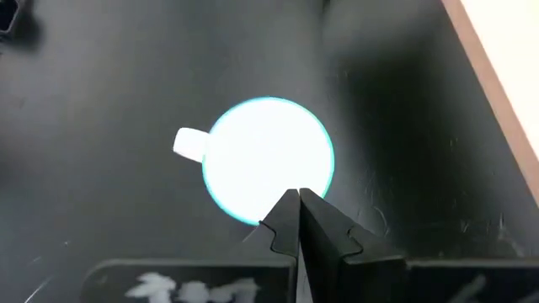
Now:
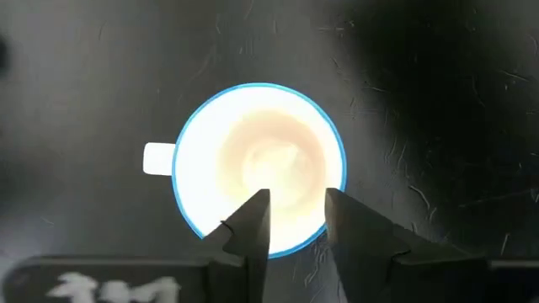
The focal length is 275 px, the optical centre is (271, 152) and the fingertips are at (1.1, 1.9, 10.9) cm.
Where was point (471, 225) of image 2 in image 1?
[416, 243]
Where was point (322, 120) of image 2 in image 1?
[324, 137]
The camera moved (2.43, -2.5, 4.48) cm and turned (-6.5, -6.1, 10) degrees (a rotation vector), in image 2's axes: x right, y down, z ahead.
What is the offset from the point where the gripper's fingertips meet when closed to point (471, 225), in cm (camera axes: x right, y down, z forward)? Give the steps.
Same point in image 1: (416, 243)
Lens distortion: small
Without the rotation = (416, 243) rotated by (6.5, 6.1, -10) degrees = (463, 185)
Shift in y = 185 - 225 = -40 px
Pixels from centre = 185 - 152 = 33 px
Depth = (focal length * move down - pixels from centre * move ahead) / shift = (275 * (-2.5) - 33 * 4.48) / (-40) = (-687.5 - 147.84) / (-40) = -835.34 / (-40) = 20.9 cm
Right of the camera ~ 15.4 cm
Down from the camera ~ 5.6 cm
Offset = (right, down, depth) - fingertips = (15.4, 5.6, 20.9) - (1.1, 1.9, 10.9) = (14.3, 3.7, 10.0) cm
Between the fingers? no
